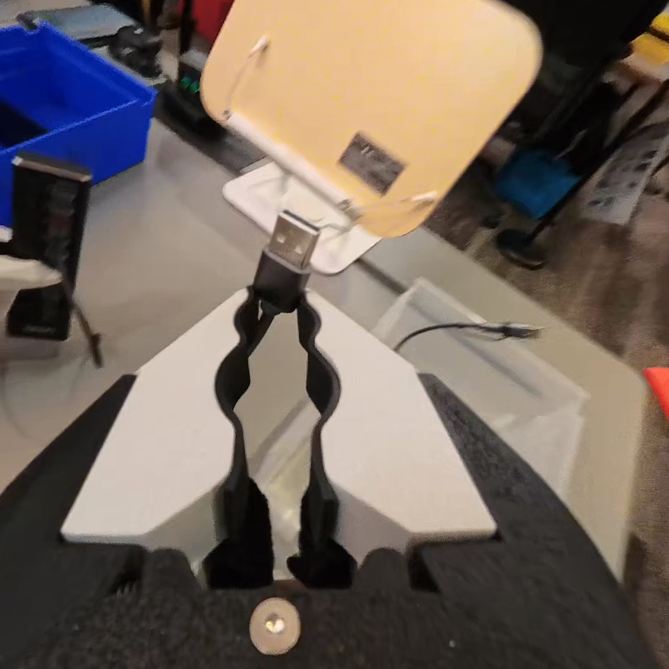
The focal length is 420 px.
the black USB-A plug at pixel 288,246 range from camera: 12.7 centimetres
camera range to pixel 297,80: 49.2 centimetres
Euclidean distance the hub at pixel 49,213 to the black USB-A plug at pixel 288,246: 27.7 centimetres
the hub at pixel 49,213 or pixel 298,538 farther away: pixel 298,538
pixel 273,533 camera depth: 37.6 centimetres
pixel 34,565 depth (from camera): 5.4 centimetres
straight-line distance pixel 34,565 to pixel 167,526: 1.8 centimetres
